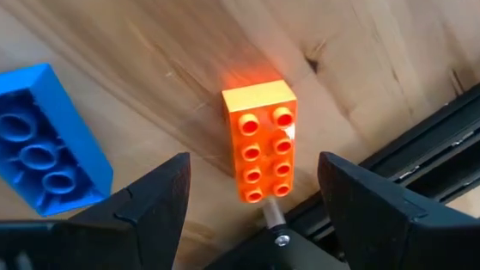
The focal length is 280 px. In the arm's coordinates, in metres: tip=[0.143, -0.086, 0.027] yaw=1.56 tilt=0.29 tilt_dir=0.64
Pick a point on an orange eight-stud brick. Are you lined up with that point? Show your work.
Orange eight-stud brick: pixel (262, 151)
Spot straight below the gripper: (247, 133)
Gap right in the image ~ 0.008 m
Gap up in the image ~ -0.013 m
Image right, in the arm's axes = (cos(yaw), sin(yaw)) = (cos(1.56), sin(1.56)) = (0.011, 1.000)
Image up, in the arm's axes = (-sin(yaw), cos(yaw)) = (-1.000, 0.011)
Move = gap right * image right + gap up * image up = 0.008 * (0.011, 1.000) + (-0.013) * (-1.000, 0.011) = (0.013, 0.008) m
New position = tip + move = (0.143, -0.086) + (0.013, 0.008) = (0.156, -0.078) m
Length of the move = sqrt(0.013**2 + 0.008**2) = 0.015 m
Lined up (within 0.02 m)? 0.015 < 0.02, so yes
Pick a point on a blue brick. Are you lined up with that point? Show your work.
Blue brick: pixel (33, 136)
Spot straight below the gripper: (247, 133)
Gap right in the image ~ -0.087 m
Gap up in the image ~ 0.009 m
Image right, in the arm's axes = (cos(yaw), sin(yaw)) = (cos(1.56), sin(1.56)) = (0.011, 1.000)
Image up, in the arm's axes = (-sin(yaw), cos(yaw)) = (-1.000, 0.011)
Move = gap right * image right + gap up * image up = -0.087 * (0.011, 1.000) + 0.009 * (-1.000, 0.011) = (-0.010, -0.087) m
New position = tip + move = (0.143, -0.086) + (-0.010, -0.087) = (0.133, -0.173) m
Length of the move = sqrt((-0.010)**2 + (-0.087)**2) = 0.088 m
Lined up (within 0.02 m)? 0.088 >= 0.02, so no
